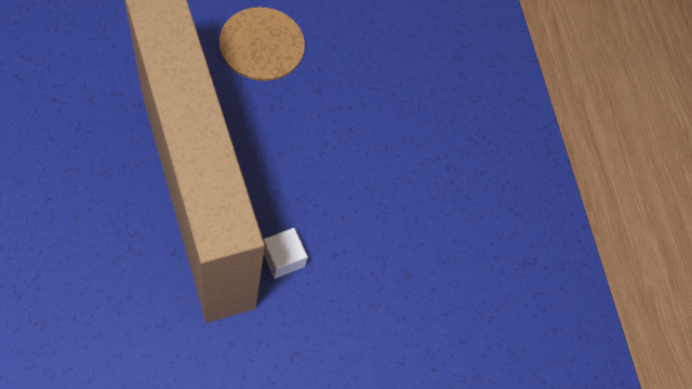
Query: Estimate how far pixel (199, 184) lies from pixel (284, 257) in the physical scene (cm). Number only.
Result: 16
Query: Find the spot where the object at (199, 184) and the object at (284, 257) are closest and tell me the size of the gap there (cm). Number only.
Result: 2
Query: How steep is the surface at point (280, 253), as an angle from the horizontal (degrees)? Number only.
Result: 0
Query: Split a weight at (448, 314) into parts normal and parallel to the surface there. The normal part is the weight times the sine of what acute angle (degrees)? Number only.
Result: 90
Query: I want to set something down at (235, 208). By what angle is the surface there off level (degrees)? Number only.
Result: 0
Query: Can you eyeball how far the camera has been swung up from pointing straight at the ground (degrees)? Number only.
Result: 25
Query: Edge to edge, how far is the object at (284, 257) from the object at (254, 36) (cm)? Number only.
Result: 17
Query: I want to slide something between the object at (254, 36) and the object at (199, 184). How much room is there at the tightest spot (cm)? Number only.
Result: 5
